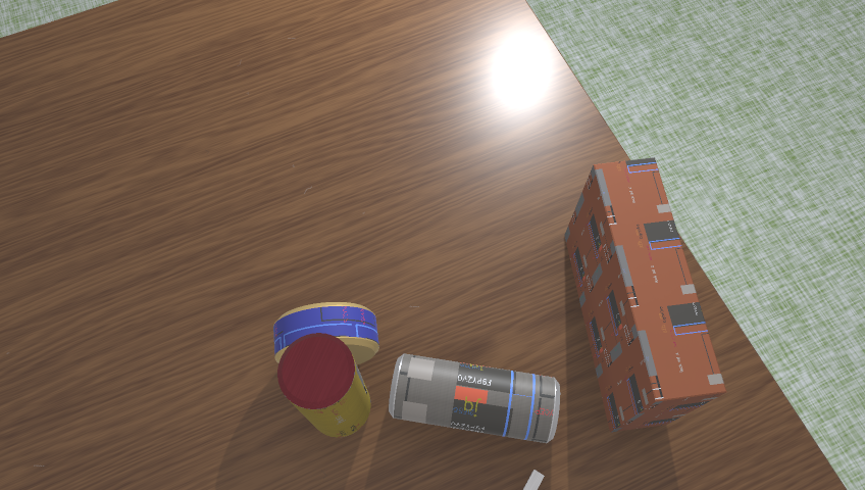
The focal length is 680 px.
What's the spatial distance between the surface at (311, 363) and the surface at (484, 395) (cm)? around 14.7 centimetres
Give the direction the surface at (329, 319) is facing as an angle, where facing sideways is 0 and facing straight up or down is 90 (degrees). around 78°
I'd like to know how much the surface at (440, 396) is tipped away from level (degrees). around 19°
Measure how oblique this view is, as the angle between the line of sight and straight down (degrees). around 24°
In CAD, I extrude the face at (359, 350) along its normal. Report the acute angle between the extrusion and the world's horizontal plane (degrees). around 0°
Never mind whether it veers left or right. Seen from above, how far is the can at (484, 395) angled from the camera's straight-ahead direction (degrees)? around 80°
